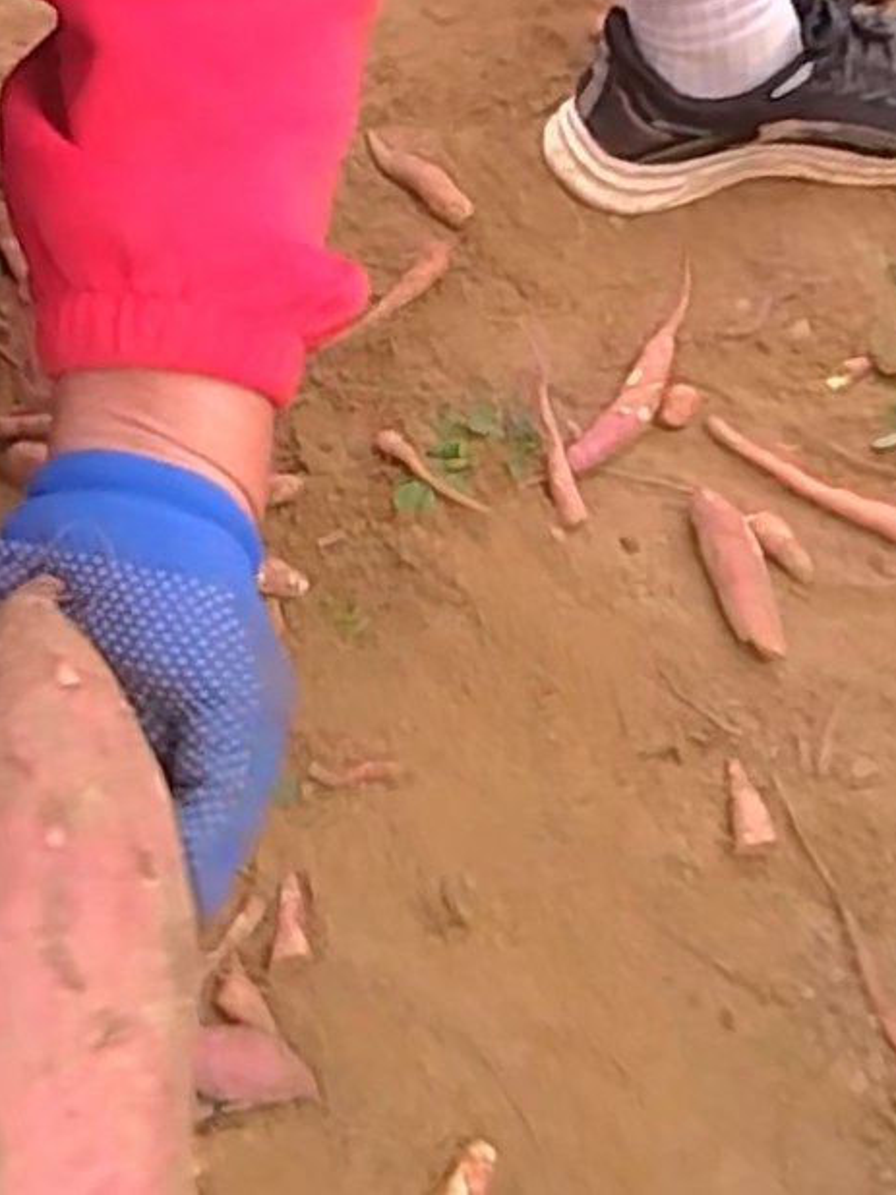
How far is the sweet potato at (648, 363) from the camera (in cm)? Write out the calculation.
Edges: (692, 284), (570, 468)
Actual size ≈ 11.4 cm
Apparent size = √((692 - 570)² + (468 - 284)²) = 221 px
Focal length ≈ 1260 px
Distance from the camera = focal length × actual size / apparent size = 1260 × 11.4 / 221 = 65.0 cm
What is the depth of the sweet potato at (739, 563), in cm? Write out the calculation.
Edges: (703, 488), (774, 659)
Actual size ≈ 8.7 cm
Apparent size = √((774 - 703)² + (659 - 488)²) = 185 px
Distance from the camera = focal length × actual size / apparent size = 1260 × 8.7 / 185 = 59.3 cm
